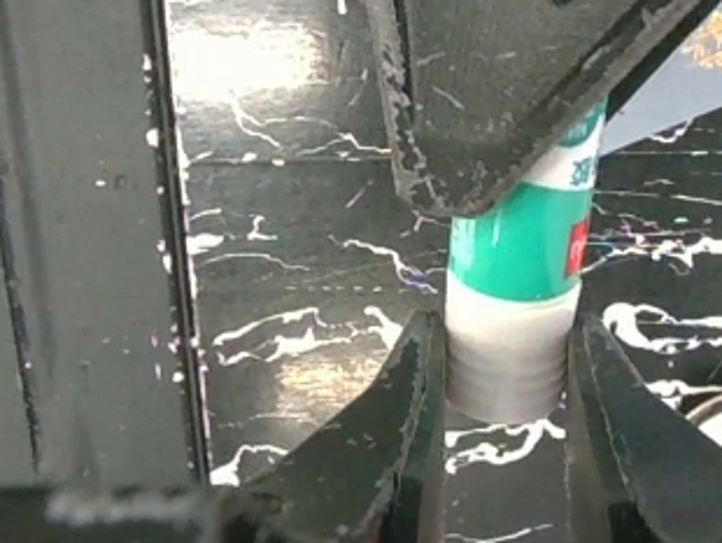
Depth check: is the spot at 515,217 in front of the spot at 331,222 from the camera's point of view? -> yep
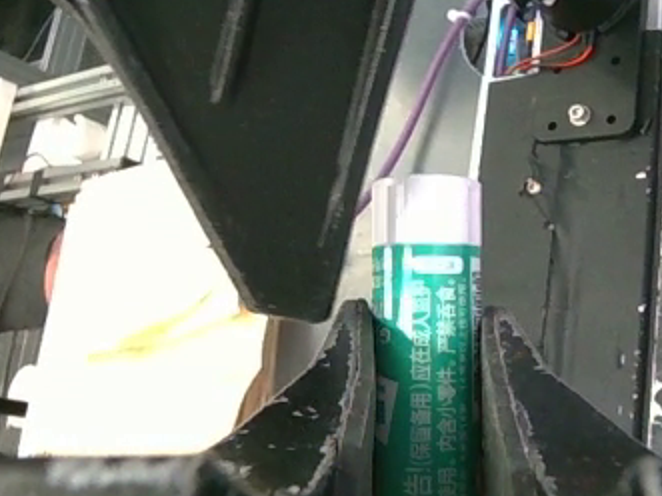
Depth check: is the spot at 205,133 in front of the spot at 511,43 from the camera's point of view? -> yep
